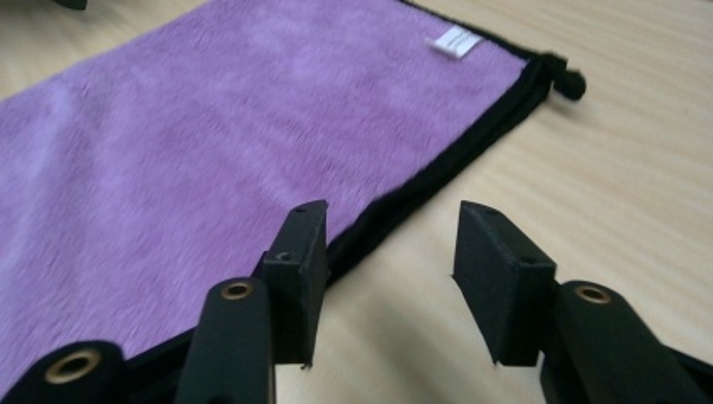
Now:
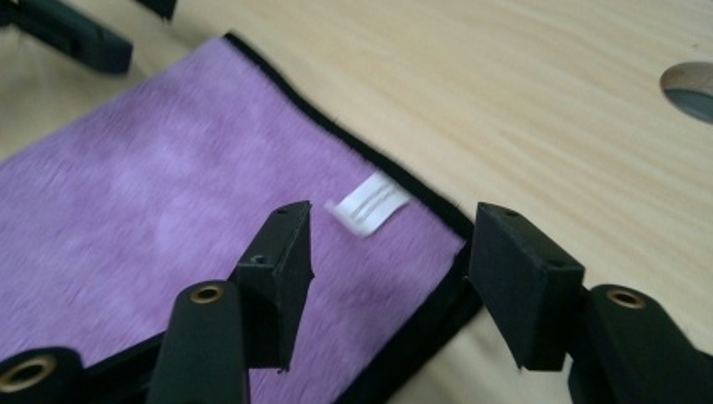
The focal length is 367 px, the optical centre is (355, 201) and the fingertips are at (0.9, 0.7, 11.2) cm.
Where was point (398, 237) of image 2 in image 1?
[479, 60]
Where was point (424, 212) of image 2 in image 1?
[496, 46]
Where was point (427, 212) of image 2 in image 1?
[498, 46]
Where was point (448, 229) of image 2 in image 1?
[514, 55]
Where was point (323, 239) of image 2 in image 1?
[424, 64]
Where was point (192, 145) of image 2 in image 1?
[306, 16]
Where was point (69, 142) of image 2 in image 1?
[209, 14]
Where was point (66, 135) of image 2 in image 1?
[206, 10]
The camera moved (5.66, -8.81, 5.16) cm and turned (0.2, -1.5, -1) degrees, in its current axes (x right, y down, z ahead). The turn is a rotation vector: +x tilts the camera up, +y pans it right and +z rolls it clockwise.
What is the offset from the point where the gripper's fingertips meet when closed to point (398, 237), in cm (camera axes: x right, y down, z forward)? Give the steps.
Same point in image 1: (479, 60)
Lens distortion: small
Without the rotation = (479, 60) rotated by (-0.2, 1.5, 1) degrees = (492, 62)
Disparity in y = 62 - 237 = -175 px
Pixels from centre = 62 - 201 = -139 px
Depth = (focal length × move down - pixels from centre × move ahead) / disparity = (367 × (-8.81) - (-139) × 5.16) / (-175) = (-3233.27 - (-717.24)) / (-175) = -2516.03 / (-175) = 14.4 cm
Right of the camera = (x - centre x) × depth / focal length = (398 - 355) × 14.4 / 367 = 1.7 cm
Down from the camera = (y - centre y) × depth / focal length = (237 - 201) × 14.4 / 367 = 1.4 cm
From the fingertips = (right, down, depth) - fingertips = (1.7, 1.4, 14.4) - (0.9, 0.7, 11.2) = (0.8, 0.7, 3.2) cm
Is that point where the fingertips would close? no
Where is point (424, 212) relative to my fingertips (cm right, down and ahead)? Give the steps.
Same point in image 1: (496, 46)
Lens distortion: small
Without the rotation = (496, 46) rotated by (-0.2, 1.5, 1) degrees = (510, 48)
Disparity in y = 48 - 212 = -164 px
Pixels from centre = 48 - 201 = -153 px
Depth = (focal length × move down - pixels from centre × move ahead) / disparity = (367 × (-8.81) - (-153) × 5.16) / (-164) = (-3233.27 - (-789.48)) / (-164) = -2443.79 / (-164) = 14.9 cm
Right of the camera = (x - centre x) × depth / focal length = (424 - 355) × 14.9 / 367 = 2.8 cm
Down from the camera = (y - centre y) × depth / focal length = (212 - 201) × 14.9 / 367 = 0.4 cm
From the fingertips = (right, down, depth) - fingertips = (2.8, 0.4, 14.9) - (0.9, 0.7, 11.2) = (1.9, -0.3, 3.7) cm
Is that point where the fingertips would close? no
